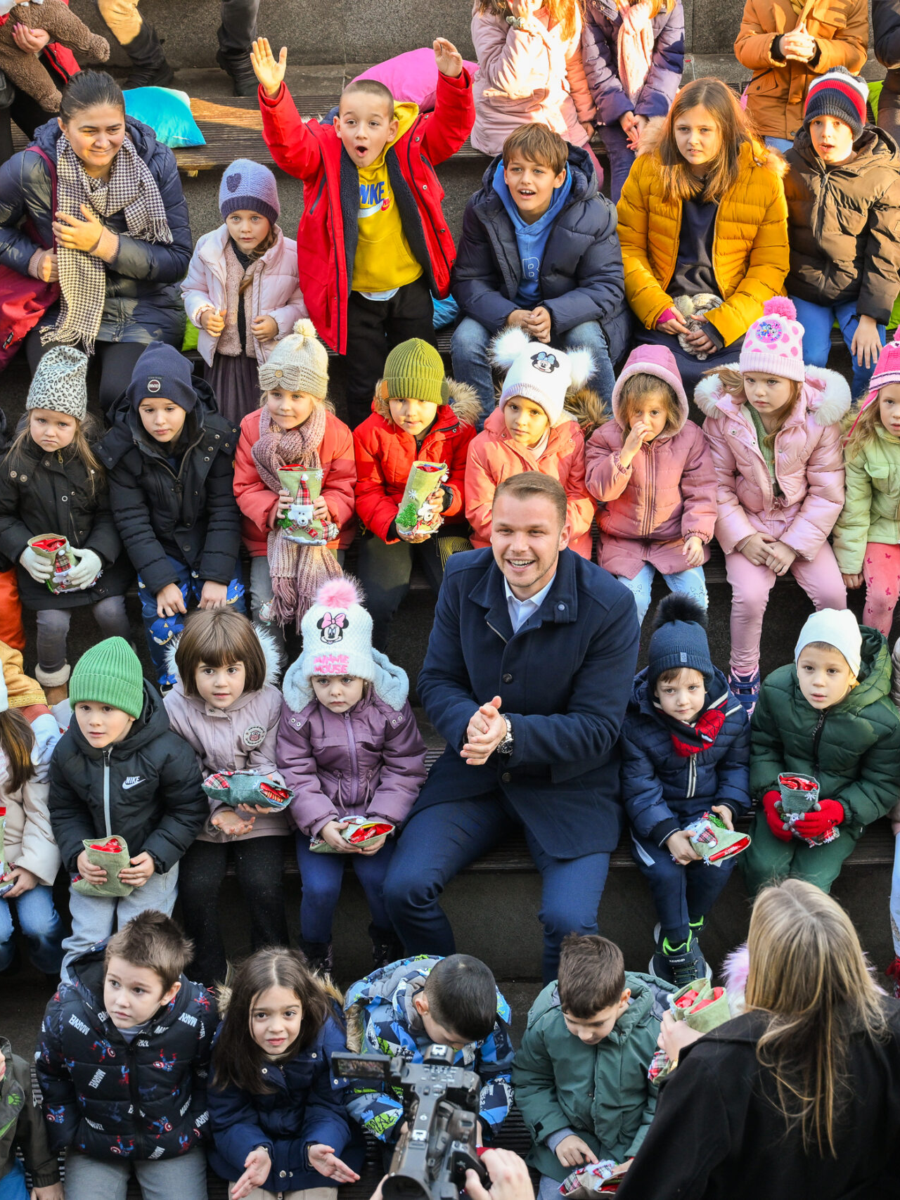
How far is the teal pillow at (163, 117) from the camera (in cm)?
656.2
